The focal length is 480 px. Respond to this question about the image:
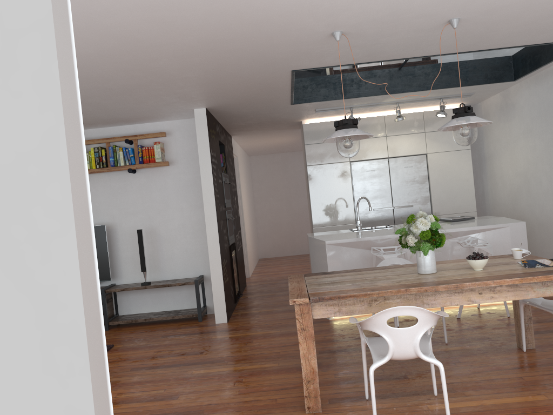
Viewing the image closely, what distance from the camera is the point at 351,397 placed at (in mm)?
3189

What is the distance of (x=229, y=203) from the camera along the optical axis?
22.1 ft

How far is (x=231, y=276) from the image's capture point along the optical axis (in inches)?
247

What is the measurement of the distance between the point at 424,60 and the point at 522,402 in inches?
155

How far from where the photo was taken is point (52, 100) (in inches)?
43.8

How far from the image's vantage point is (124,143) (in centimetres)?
612

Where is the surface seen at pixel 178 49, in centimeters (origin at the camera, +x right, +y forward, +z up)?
(-71, 346, 114)

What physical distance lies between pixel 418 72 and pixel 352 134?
300 centimetres

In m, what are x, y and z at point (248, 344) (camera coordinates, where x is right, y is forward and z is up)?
(-0.27, 4.63, -1.32)

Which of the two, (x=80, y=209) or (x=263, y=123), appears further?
(x=263, y=123)

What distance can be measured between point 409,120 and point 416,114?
0.14 metres

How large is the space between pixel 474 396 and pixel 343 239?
7.73ft

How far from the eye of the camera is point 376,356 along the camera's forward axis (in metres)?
2.80

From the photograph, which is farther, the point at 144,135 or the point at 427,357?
the point at 144,135

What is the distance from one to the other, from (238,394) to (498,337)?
2.28m

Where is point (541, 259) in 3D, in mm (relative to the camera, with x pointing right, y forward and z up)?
(1828, 3297, -359)

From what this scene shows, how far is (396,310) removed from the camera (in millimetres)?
2627

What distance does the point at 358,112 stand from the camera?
6.88m

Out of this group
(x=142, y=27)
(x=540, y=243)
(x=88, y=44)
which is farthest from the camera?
(x=540, y=243)

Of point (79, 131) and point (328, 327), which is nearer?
point (79, 131)

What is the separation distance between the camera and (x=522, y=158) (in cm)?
601

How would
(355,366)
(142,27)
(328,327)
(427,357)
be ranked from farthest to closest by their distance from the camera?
(328,327)
(355,366)
(142,27)
(427,357)

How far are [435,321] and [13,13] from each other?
8.07 feet
